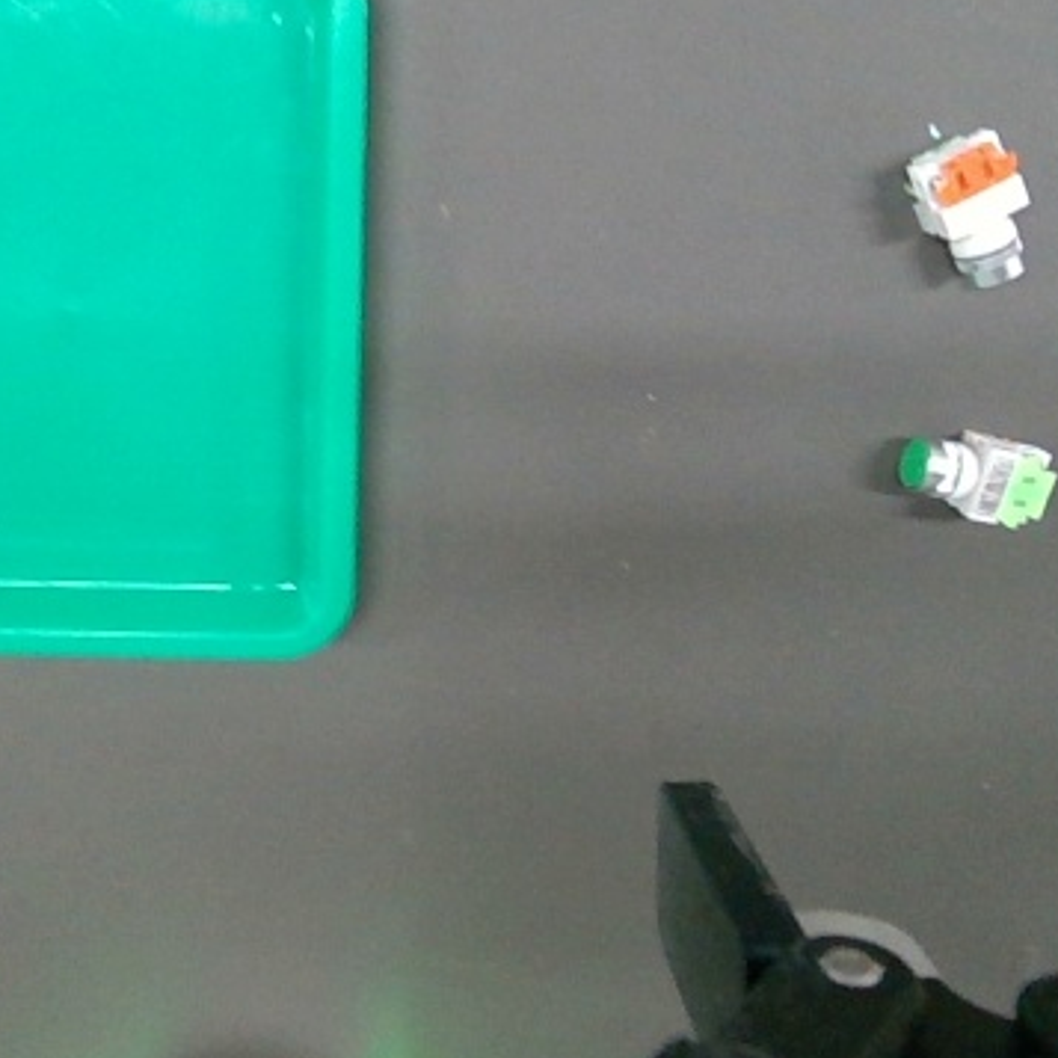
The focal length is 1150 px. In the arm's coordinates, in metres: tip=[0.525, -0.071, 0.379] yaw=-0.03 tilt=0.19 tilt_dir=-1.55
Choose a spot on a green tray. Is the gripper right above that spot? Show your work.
Green tray: at (45, 146)
Spot straight below the gripper: (369, 338)
Gap right in the picture ≈ -0.139 m
Gap up in the picture ≈ 0.090 m
Picture right, in the arm's axes = (cos(yaw), sin(yaw)) = (cos(-0.03), sin(-0.03)) = (1.000, -0.030)
Picture up, in the arm's axes = (-sin(yaw), cos(yaw)) = (0.030, 1.000)
Move = gap right · picture right + gap up · picture up = -0.139 · (1.000, -0.030) + 0.090 · (0.030, 1.000) = (-0.136, 0.094) m
Goal = tip + move = (0.525, -0.071) + (-0.136, 0.094) = (0.389, 0.023) m
Length of the move = √((-0.136)² + 0.094²) = 0.165 m
Lined up (within 0.02 m)? 0.165 ≥ 0.02, so no
